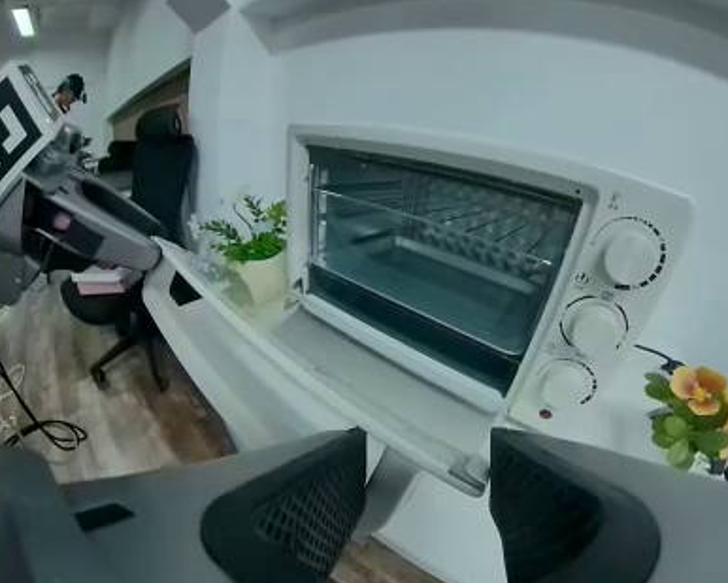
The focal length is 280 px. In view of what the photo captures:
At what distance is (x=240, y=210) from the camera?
0.42 meters

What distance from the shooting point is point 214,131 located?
1004 millimetres

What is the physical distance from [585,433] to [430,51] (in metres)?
0.85

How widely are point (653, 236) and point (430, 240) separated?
1.330 feet

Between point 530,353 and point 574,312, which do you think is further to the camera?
point 530,353

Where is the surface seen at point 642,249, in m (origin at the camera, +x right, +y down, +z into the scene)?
(0.178, -0.029, 0.129)

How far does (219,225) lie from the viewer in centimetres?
39.3

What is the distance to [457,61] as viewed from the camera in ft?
1.78

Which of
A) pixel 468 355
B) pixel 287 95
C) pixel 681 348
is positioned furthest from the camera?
pixel 287 95

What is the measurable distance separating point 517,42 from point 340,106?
1.758 ft

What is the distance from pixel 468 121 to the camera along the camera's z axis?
57.7cm

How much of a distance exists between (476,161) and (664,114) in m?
0.53

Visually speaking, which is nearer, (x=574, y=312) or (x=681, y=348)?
(x=574, y=312)

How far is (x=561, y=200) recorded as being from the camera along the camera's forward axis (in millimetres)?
185

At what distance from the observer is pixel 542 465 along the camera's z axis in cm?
6.0

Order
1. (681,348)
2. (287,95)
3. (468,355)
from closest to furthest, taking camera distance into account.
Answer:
(468,355) → (681,348) → (287,95)

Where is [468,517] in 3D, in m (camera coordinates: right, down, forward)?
(0.078, 0.191, 0.188)

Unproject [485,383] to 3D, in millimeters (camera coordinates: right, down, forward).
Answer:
(130, 103, 282)

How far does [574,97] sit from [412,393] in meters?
0.64

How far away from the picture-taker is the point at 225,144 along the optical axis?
1.01m

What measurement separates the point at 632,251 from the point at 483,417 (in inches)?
8.93

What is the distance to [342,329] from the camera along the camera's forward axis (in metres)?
0.39
